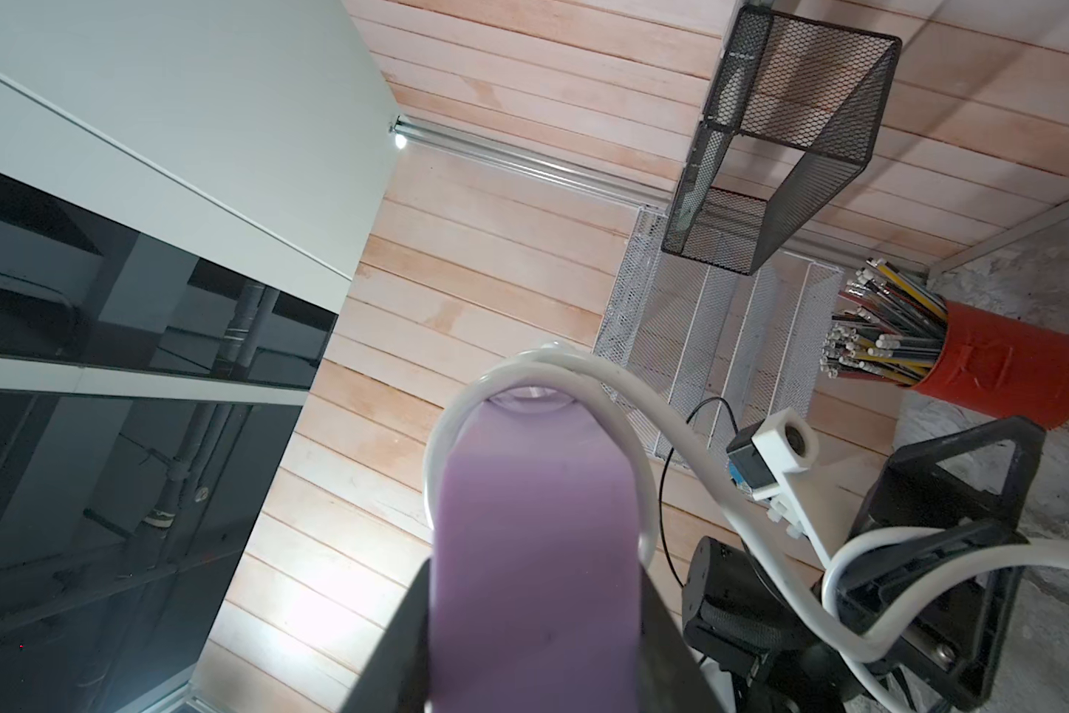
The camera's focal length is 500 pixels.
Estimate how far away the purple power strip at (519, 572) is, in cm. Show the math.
Real size ≈ 3.3 cm
Opposite edges: (431, 572), (640, 572)
Size in the image = 640 - 431 = 209 px
Distance from the camera = focal length * real size / size in the image = 500 * 3.3 / 209 = 7.9 cm
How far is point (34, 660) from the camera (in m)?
1.944
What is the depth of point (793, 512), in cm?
30.7
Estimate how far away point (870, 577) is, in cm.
24.2
